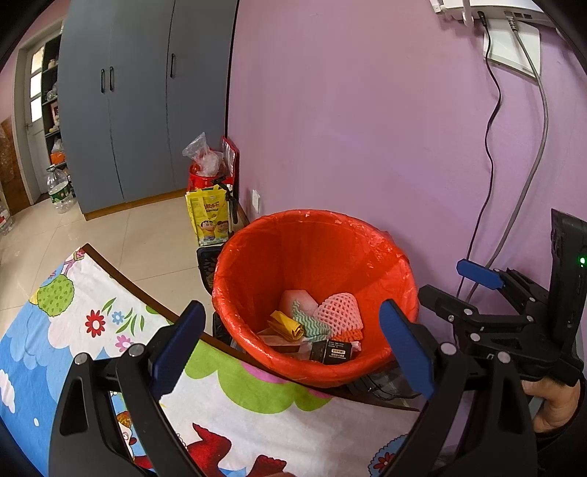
[request] Could you estimate how far pixel [219, 72] is from the camera? Use meters. Digits only.
[reply] 1.080
[request] Give me the range from the camera to pixel [251, 113]. Use meters. Digits only.
[reply] 0.910
[request] What's the distance to pixel [412, 254] from the camera position? Use meters. Digits only.
[reply] 0.346
